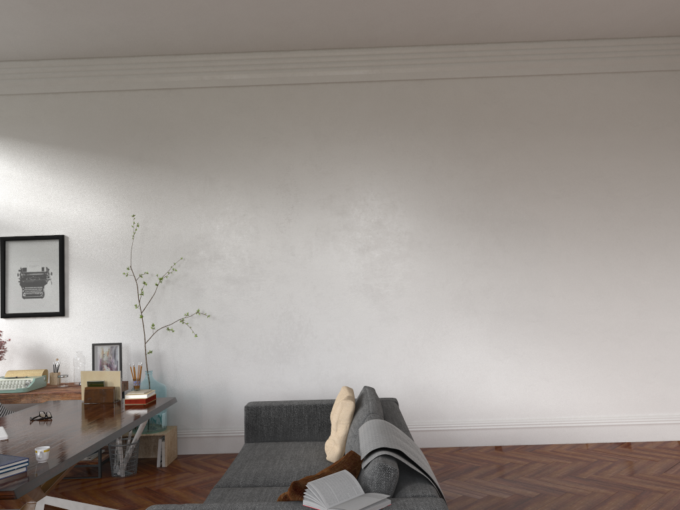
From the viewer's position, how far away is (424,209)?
5.87 m

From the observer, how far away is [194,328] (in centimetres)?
585

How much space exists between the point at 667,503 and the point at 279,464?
268 cm

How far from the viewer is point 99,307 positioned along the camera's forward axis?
231 inches

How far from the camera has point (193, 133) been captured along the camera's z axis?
5.95m

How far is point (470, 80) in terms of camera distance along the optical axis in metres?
5.93

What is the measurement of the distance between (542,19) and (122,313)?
4910 mm

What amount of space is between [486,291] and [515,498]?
2136 mm

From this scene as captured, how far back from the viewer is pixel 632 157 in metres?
5.87

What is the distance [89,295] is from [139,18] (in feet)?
8.75

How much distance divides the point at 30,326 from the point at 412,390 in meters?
3.86

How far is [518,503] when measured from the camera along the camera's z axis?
13.6 ft

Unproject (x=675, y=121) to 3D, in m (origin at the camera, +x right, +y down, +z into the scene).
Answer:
(3.35, -1.46, 5.88)

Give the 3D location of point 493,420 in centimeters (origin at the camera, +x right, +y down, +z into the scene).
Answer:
(150, 149, 576)

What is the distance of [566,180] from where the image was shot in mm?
5867

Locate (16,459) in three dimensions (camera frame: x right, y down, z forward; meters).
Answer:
(-1.44, 0.85, 2.62)

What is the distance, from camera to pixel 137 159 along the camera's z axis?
5.94 m

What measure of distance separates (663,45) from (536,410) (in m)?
3.86
